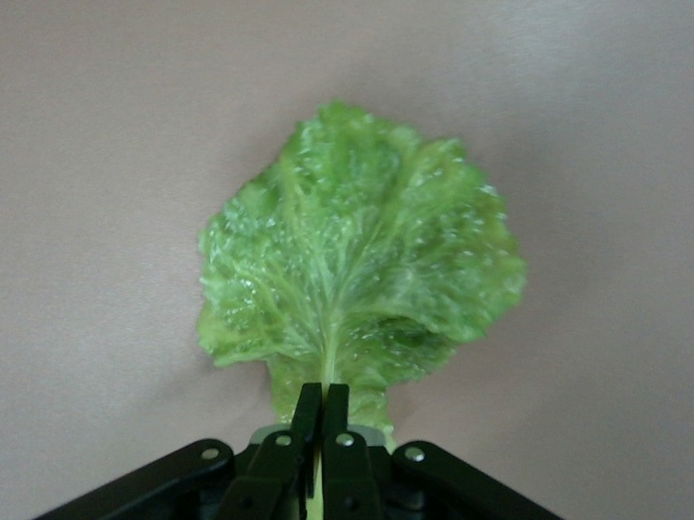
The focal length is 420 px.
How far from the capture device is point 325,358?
15.8cm

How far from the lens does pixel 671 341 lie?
0.20 metres

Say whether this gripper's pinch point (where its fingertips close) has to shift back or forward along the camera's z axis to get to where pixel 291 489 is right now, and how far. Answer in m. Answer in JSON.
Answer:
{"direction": "back", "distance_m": 0.066}

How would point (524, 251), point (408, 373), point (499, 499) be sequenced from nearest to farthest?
point (499, 499) < point (408, 373) < point (524, 251)

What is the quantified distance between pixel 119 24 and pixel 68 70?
0.091 feet

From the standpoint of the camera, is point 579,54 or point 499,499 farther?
point 579,54

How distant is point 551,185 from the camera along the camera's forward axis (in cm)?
18.4

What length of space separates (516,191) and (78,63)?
18.8 cm

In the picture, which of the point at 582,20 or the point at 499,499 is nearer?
the point at 499,499

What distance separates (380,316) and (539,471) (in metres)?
0.12

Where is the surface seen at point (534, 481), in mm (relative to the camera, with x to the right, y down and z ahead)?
(88, 104, 199)

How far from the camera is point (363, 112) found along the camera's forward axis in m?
0.16

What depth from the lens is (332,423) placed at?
13.1 centimetres

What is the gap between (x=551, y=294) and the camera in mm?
189

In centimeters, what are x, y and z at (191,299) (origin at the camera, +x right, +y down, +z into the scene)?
(-6.8, 1.5, 17.9)

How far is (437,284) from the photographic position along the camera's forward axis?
0.528 feet

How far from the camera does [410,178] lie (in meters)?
0.16

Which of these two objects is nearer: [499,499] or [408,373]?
[499,499]

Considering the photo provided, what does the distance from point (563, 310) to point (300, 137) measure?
5.45 inches

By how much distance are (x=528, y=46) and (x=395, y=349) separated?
139 millimetres

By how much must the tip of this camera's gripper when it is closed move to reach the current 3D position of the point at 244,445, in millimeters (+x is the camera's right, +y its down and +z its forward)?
(-37, 19, 24)

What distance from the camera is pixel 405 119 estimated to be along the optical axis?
0.18 meters

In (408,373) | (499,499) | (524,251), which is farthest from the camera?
(524,251)

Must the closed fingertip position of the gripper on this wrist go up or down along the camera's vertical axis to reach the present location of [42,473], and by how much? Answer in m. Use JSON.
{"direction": "down", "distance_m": 0.030}

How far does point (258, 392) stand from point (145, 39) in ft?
0.51

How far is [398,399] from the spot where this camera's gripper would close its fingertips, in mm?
41

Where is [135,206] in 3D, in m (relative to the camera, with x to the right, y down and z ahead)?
(-0.089, -0.024, 0.174)
